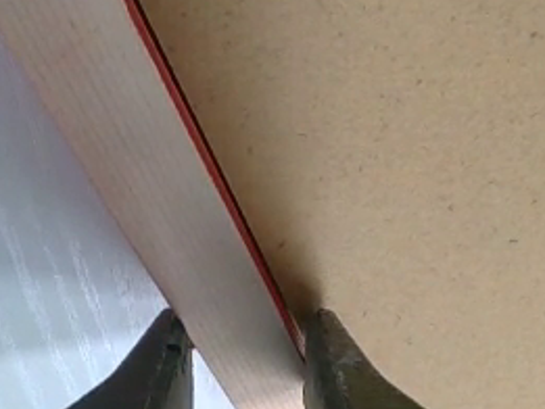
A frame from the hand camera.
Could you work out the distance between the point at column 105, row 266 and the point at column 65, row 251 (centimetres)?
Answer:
I'd say 0.8cm.
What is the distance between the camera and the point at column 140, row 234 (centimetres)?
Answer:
Roughly 13.6cm from the viewpoint.
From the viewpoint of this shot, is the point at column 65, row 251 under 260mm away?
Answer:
yes
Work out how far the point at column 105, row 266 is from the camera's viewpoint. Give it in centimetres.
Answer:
Roughly 14.1cm from the viewpoint.
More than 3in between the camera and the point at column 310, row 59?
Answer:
yes
